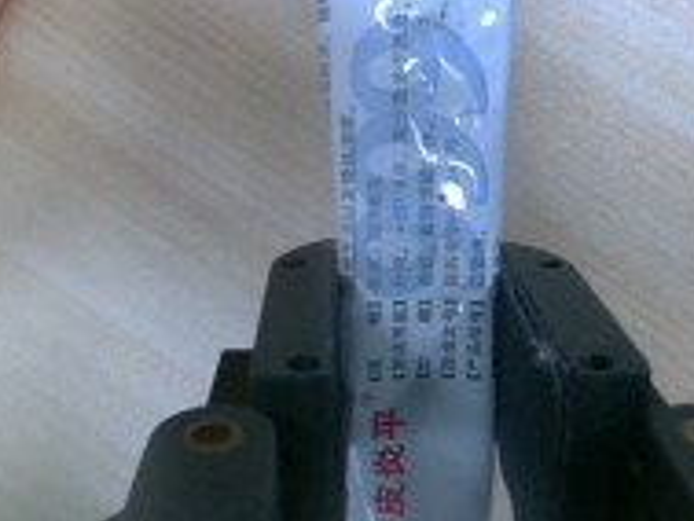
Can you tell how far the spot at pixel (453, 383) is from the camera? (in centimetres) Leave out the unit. 9.6
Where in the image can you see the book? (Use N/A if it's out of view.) N/A
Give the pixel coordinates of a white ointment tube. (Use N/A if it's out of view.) (416, 188)
